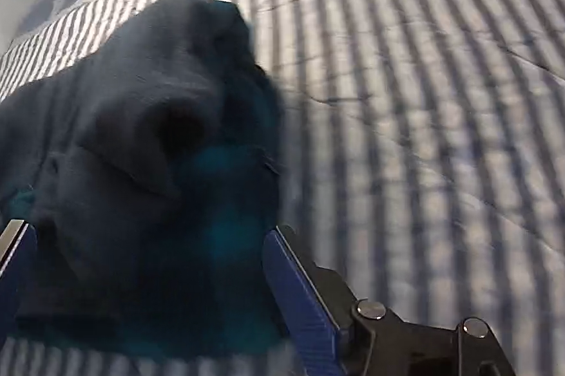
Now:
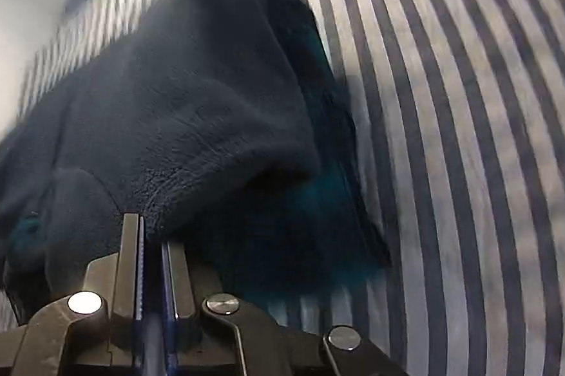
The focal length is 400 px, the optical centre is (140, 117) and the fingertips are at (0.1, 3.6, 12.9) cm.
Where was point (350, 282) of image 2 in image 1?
[250, 354]
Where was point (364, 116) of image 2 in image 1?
[292, 185]
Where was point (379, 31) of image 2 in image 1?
[325, 98]
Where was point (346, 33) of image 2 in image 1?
[290, 97]
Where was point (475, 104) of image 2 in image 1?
[411, 191]
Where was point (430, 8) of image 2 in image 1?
[381, 84]
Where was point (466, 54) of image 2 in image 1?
[410, 137]
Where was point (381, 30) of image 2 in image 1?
[327, 98]
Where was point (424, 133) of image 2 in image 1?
[352, 213]
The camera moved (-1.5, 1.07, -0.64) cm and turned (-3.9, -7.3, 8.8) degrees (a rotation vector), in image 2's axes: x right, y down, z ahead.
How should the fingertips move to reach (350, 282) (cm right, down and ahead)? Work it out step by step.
Match in image 1: (250, 354)
Lens distortion: too large to triangulate
Depth by eye ≈ 17.7 cm
Right of the camera ≈ 11.1 cm
Down from the camera ≈ 8.8 cm
Offset = (right, down, depth) − fingertips = (11.1, 8.8, 17.7) − (0.1, 3.6, 12.9) = (11.0, 5.2, 4.8) cm
Between the fingers? no
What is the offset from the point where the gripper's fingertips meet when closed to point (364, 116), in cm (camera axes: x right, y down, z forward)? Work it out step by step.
Match in image 1: (292, 185)
Lens distortion: too large to triangulate
Depth by eye ≈ 21.9 cm
Right of the camera ≈ 13.8 cm
Down from the camera ≈ -0.1 cm
Offset = (right, down, depth) − fingertips = (13.8, -0.1, 21.9) − (0.1, 3.6, 12.9) = (13.7, -3.7, 9.0) cm
Between the fingers? no
